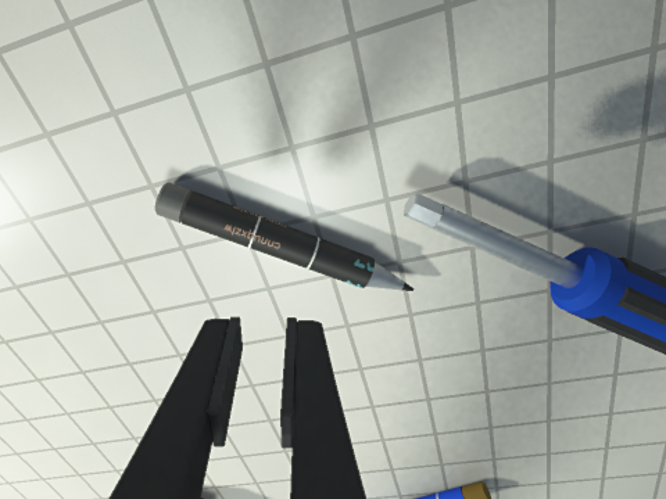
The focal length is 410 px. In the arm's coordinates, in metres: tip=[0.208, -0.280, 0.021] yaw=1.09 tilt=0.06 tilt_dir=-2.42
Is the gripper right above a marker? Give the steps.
Marker: pixel (274, 239)
Going straight down, the gripper lands at: (285, 234)
Error right in the image ≈ -0.003 m
Error up in the image ≈ -0.001 m
Image right, in the arm's axes = (cos(yaw), sin(yaw)) = (cos(1.09), sin(1.09)) = (0.462, 0.887)
Image up, in the arm's axes = (-sin(yaw), cos(yaw)) = (-0.887, 0.462)
Move = error right × image right + error up × image up = -0.003 × (0.462, 0.887) + (-0.001) × (-0.887, 0.462) = (0.000, -0.003) m
Target = tip + move = (0.208, -0.280) + (0.000, -0.003) = (0.208, -0.283) m
Distance to move = √(0.000² + (-0.003)²) = 0.003 m
Lined up (within 0.02 m)? 0.003 < 0.02, so yes
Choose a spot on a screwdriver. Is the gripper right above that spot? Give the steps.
Screwdriver: pixel (588, 282)
Going straight down, the gripper lands at: (285, 234)
Error right in the image ≈ 0.105 m
Error up in the image ≈ -0.007 m
Image right, in the arm's axes = (cos(yaw), sin(yaw)) = (cos(1.09), sin(1.09)) = (0.462, 0.887)
Image up, in the arm's axes = (-sin(yaw), cos(yaw)) = (-0.887, 0.462)
Move = error right × image right + error up × image up = 0.105 × (0.462, 0.887) + (-0.007) × (-0.887, 0.462) = (0.055, 0.090) m
Target = tip + move = (0.208, -0.280) + (0.055, 0.090) = (0.263, -0.190) m
Distance to move = √(0.055² + 0.090²) = 0.105 m
Lined up (within 0.02 m)? 0.105 ≥ 0.02, so no
